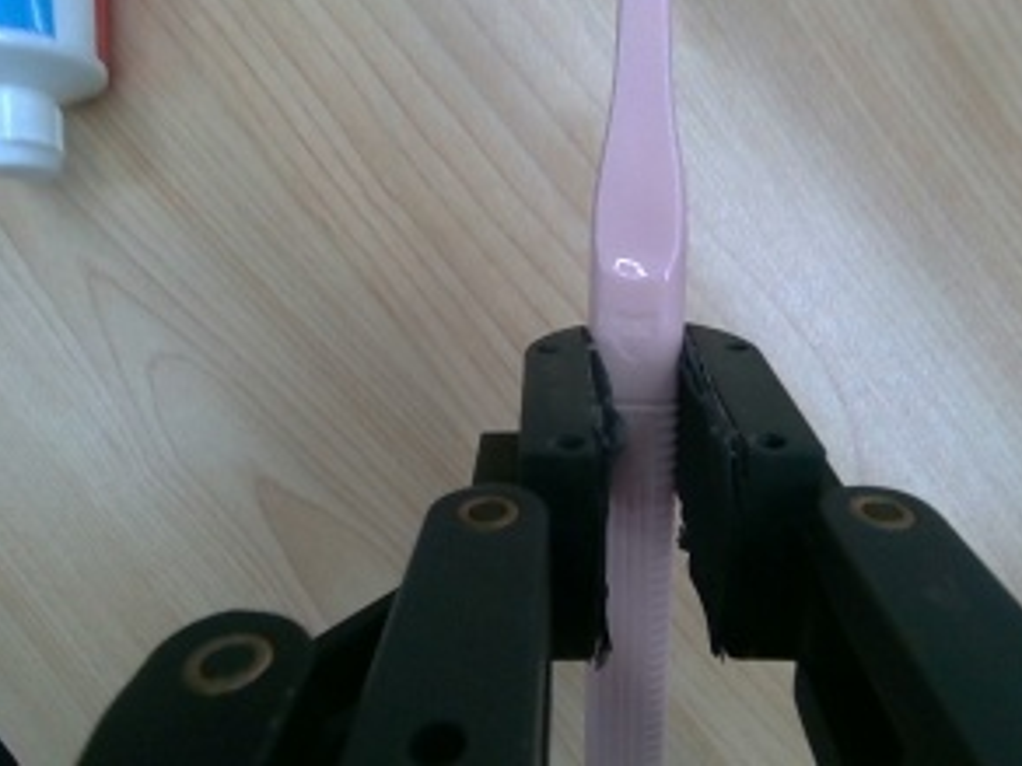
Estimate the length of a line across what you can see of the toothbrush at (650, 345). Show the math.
Physical size ≈ 1.0 cm
Edges: (598, 345), (679, 346)
Apparent size = √((679 − 598)² + (346 − 345)²) = 81 px
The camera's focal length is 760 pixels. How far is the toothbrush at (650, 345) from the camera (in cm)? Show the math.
Distance from the camera = focal length × physical size / apparent size = 760 × 1.0 / 81 = 9.4 cm
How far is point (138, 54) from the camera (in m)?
0.200
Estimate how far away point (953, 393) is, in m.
0.197
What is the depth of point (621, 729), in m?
0.107
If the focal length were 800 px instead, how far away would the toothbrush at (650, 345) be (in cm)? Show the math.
Distance from the camera = focal length × physical size / apparent size = 800 × 1.0 / 81 = 9.9 cm
